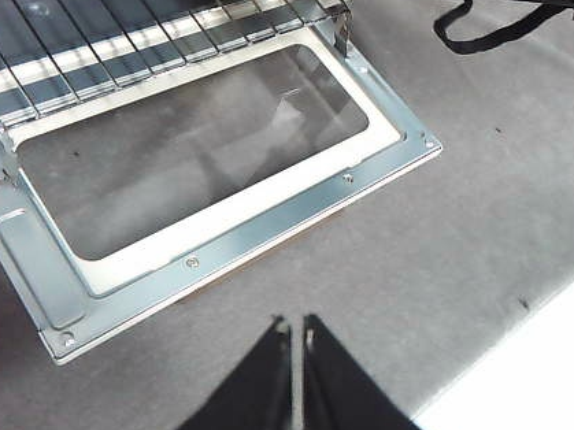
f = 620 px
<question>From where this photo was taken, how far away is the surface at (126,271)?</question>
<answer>0.34m</answer>
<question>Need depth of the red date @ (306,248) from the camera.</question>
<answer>can't see any red date</answer>
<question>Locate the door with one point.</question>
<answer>(29,269)</answer>
